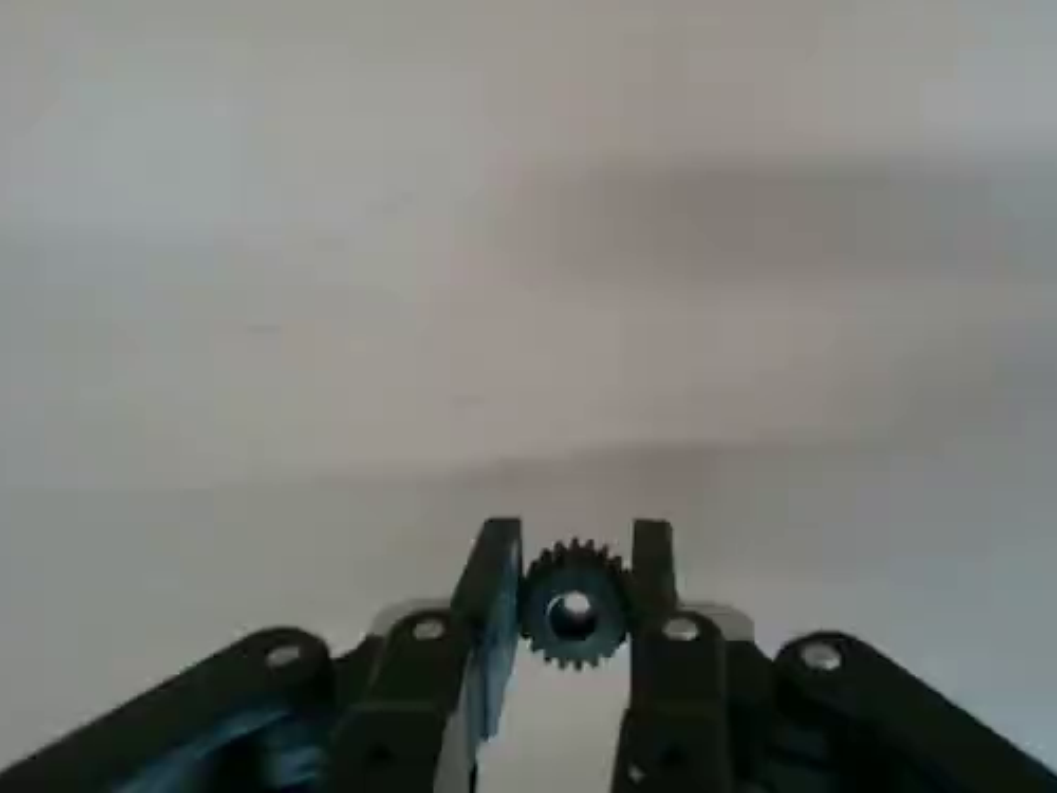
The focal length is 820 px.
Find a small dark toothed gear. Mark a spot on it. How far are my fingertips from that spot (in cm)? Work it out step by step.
Where the fingertips would meet: pixel (579, 563), depth ≈ 15.6 cm
Small dark toothed gear: pixel (573, 607), depth ≈ 15.6 cm
Ahead = object depth - fingertip depth = 15.6 - 15.6 = 0.0 cm
Right of the fingertips ≈ -0.1 cm
Down from the fingertips ≈ 0.9 cm
Straight-line distance = √(ahead² + right² + down²) = √(0.0² + (-0.1)² + 0.9²) = 0.9 cm
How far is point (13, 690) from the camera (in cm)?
22.2
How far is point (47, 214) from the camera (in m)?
0.206
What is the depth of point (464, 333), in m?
0.212
